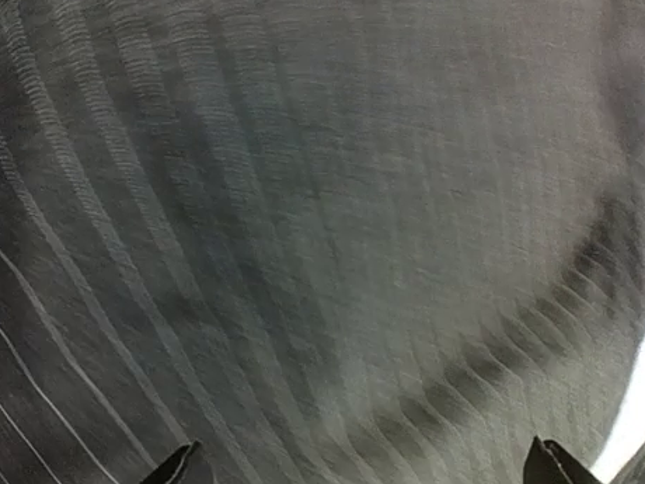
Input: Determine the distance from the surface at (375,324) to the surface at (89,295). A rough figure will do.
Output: roughly 9 centimetres
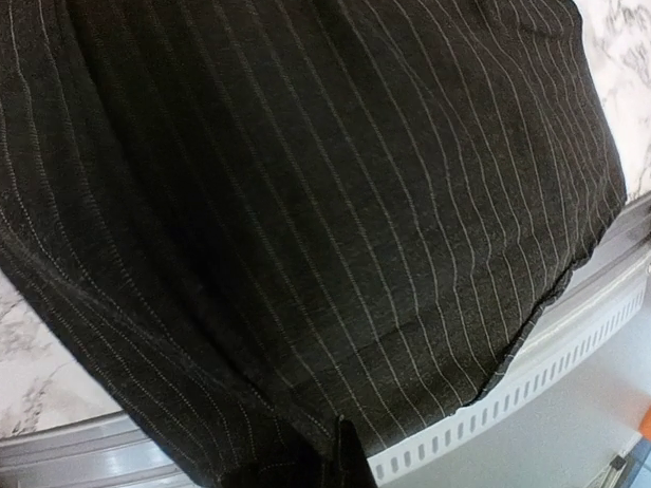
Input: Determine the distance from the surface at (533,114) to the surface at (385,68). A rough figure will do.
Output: roughly 9 centimetres
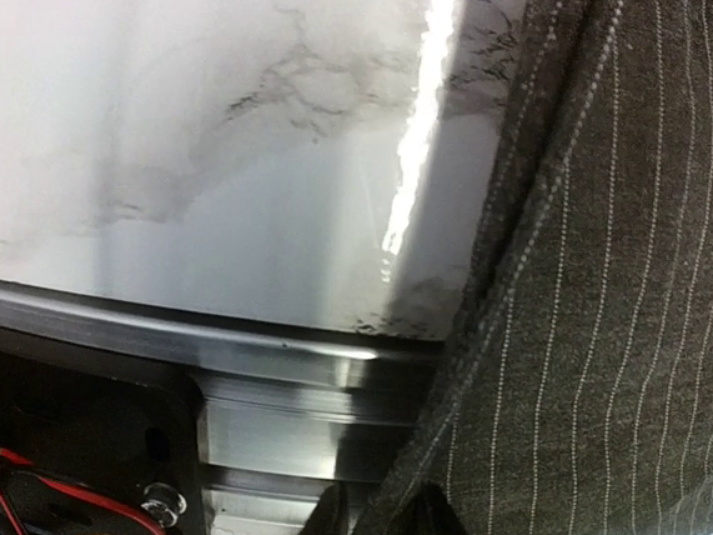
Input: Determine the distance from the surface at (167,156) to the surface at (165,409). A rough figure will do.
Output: roughly 6 centimetres
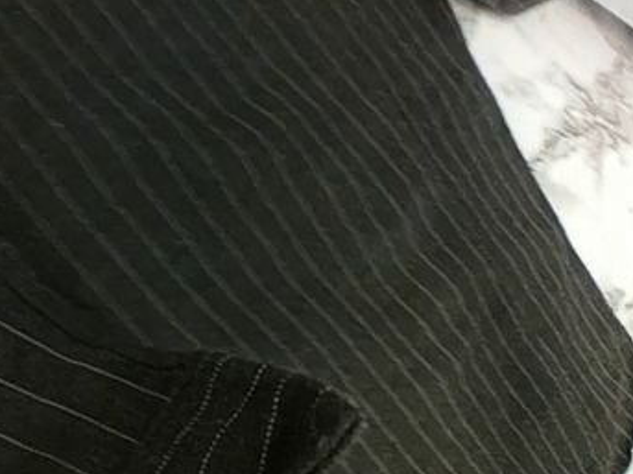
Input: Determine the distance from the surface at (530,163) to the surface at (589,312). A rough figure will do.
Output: roughly 10 centimetres
